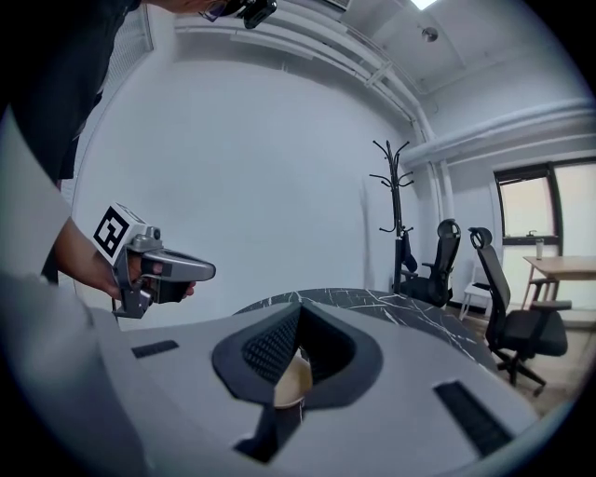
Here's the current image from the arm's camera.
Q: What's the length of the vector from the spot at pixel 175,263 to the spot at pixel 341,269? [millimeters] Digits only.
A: 1084
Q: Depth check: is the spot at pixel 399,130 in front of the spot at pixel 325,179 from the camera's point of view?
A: no
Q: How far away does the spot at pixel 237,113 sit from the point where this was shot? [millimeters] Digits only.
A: 780
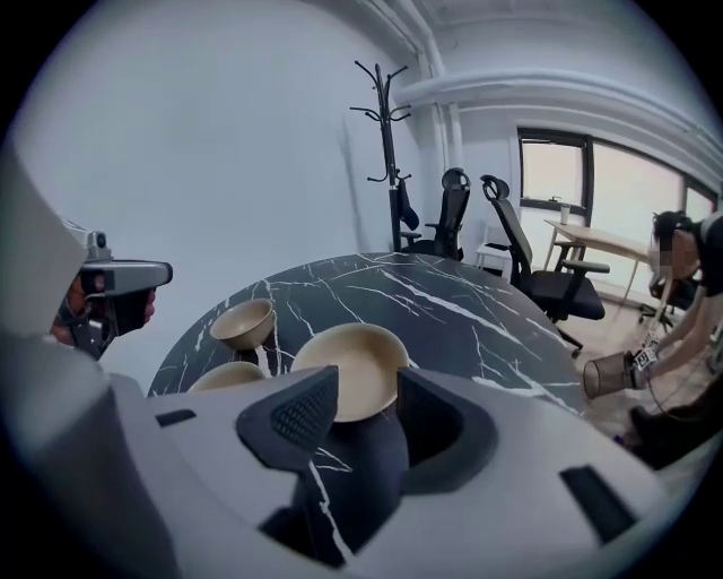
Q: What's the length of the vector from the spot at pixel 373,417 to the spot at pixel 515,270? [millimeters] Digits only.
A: 1212
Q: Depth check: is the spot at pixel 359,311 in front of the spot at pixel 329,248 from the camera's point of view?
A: yes
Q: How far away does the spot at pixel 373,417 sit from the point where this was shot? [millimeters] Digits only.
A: 150
